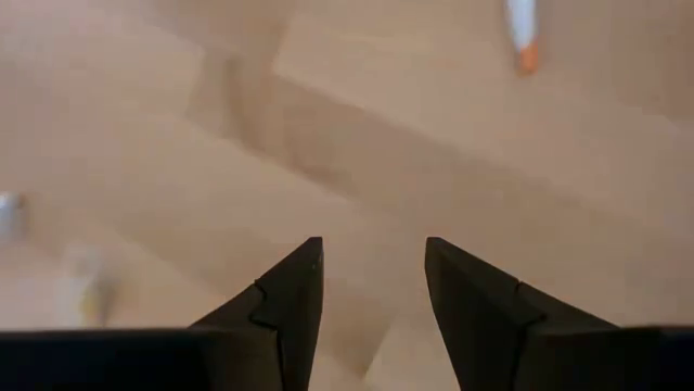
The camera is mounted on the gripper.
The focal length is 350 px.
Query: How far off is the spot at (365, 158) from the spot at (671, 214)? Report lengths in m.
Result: 0.143 metres
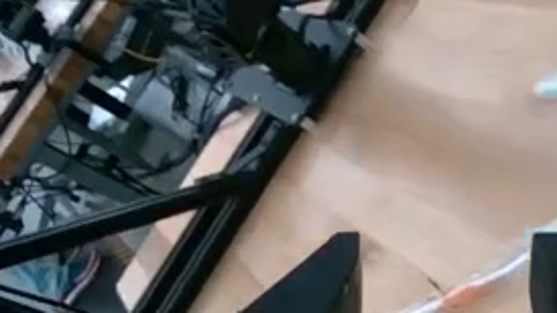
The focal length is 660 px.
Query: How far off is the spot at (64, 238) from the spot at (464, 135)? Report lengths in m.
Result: 0.379 metres
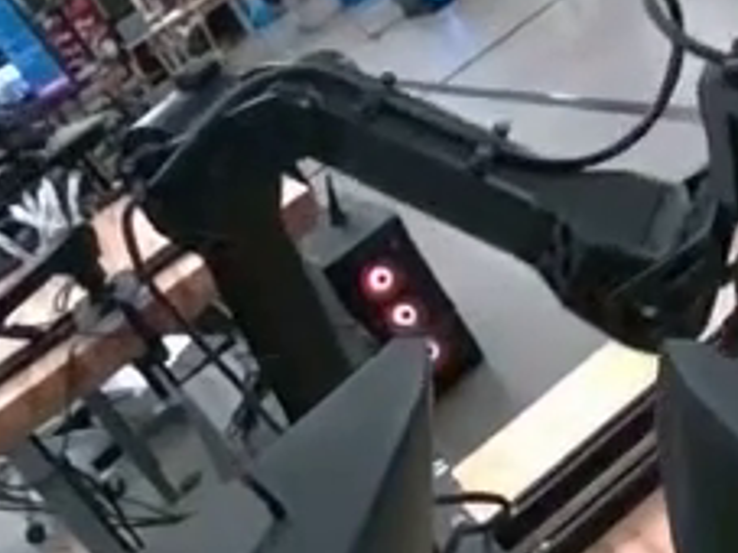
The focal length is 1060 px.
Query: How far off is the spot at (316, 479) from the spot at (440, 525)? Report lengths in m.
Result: 0.710 metres
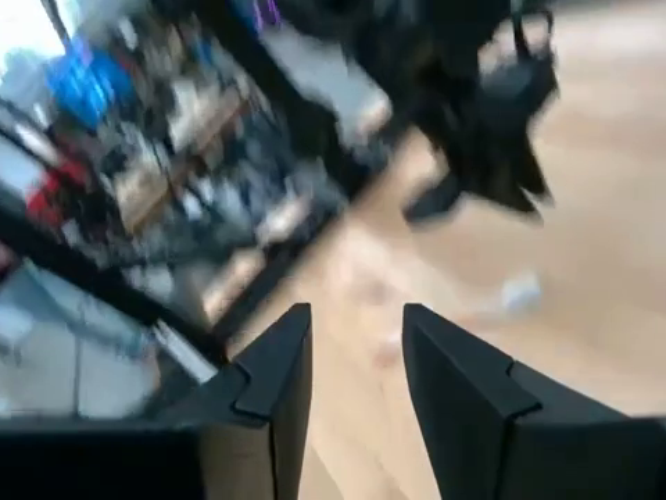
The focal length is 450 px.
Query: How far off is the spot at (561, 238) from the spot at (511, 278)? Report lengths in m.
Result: 0.058 metres
